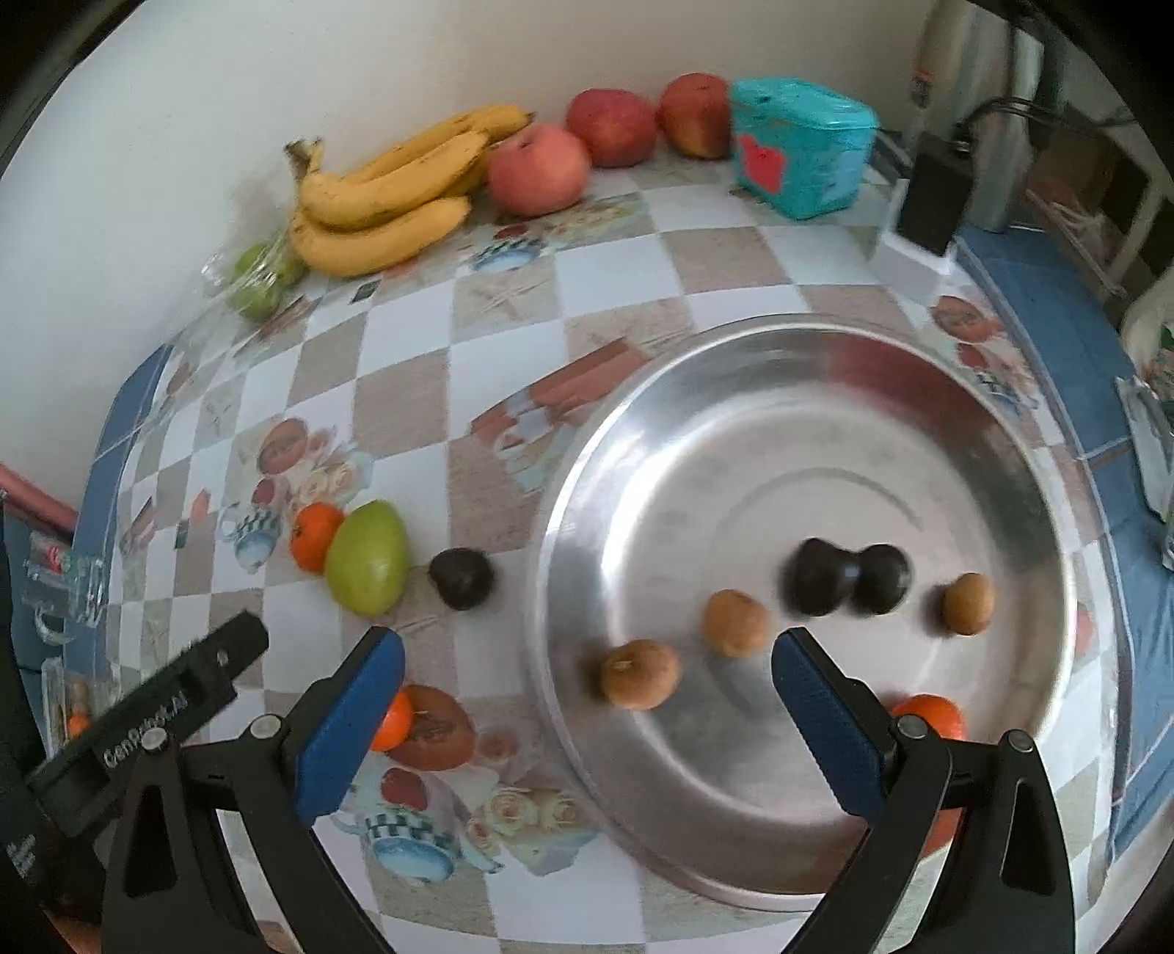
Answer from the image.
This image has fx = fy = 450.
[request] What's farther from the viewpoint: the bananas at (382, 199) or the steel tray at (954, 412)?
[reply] The bananas is further away.
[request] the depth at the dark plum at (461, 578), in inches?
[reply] 6.8 inches from the camera.
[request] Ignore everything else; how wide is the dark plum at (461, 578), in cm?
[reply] 2.7 centimeters wide.
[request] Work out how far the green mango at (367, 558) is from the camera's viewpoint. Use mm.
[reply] Close to 171 millimeters.
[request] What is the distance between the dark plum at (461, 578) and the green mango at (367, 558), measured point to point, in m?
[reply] Somewhere around 0.041 meters.
